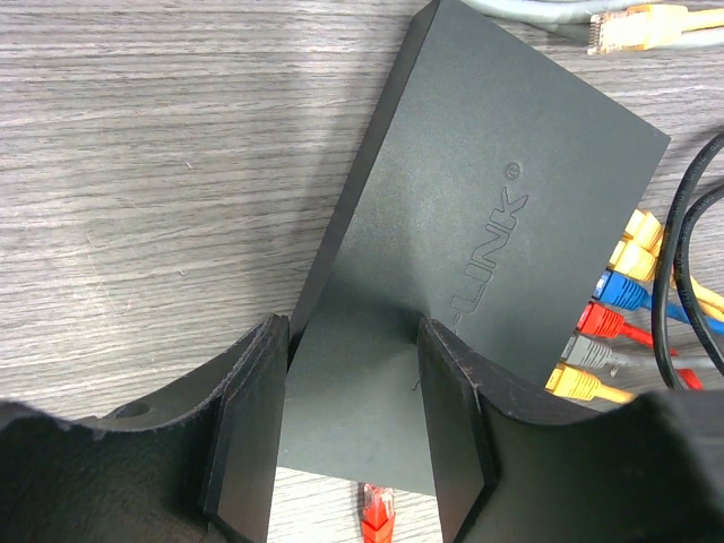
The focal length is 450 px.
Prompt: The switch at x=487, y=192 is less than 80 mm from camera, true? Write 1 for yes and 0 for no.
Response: 0

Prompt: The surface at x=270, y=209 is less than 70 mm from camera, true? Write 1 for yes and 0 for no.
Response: 0

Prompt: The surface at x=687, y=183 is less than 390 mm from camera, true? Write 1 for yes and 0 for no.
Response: 1

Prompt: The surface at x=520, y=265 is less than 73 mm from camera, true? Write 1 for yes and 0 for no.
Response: 0

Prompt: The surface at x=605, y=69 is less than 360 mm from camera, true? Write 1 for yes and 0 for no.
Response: 1

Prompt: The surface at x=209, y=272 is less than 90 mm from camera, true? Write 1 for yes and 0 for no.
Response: 0

